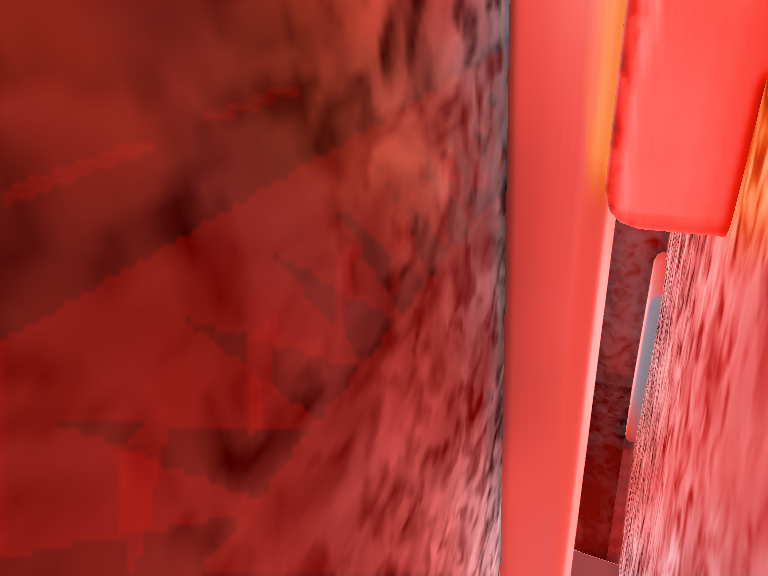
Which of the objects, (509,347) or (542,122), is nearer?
(542,122)

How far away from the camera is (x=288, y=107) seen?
136 mm

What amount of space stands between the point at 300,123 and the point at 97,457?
0.091 metres

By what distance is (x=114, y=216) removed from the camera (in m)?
0.097

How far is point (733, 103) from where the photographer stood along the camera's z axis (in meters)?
0.236

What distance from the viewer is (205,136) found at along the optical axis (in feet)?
0.371

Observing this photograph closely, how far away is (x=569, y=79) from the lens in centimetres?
29.7

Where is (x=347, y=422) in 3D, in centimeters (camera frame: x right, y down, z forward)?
(-1.3, 4.8, 19.2)

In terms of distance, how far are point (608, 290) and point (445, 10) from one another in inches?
41.72

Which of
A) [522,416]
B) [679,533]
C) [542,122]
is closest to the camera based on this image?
[679,533]

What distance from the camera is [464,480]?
1.177 ft

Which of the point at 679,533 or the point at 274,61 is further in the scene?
the point at 679,533

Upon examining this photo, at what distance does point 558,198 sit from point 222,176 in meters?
0.259

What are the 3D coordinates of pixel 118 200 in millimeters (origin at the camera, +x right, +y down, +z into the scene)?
(-48, -16, 97)

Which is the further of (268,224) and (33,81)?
(268,224)

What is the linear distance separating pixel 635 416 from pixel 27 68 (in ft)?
3.804

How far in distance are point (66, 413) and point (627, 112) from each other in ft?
0.862

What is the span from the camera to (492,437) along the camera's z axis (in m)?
0.419

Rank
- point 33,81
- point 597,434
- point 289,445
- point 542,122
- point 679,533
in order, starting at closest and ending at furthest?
point 33,81
point 289,445
point 679,533
point 542,122
point 597,434

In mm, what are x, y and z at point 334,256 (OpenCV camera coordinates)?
(-15, -10, 167)

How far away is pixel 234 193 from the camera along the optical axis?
12.3 cm

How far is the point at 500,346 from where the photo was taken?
1.302ft

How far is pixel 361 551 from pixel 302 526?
0.058 m
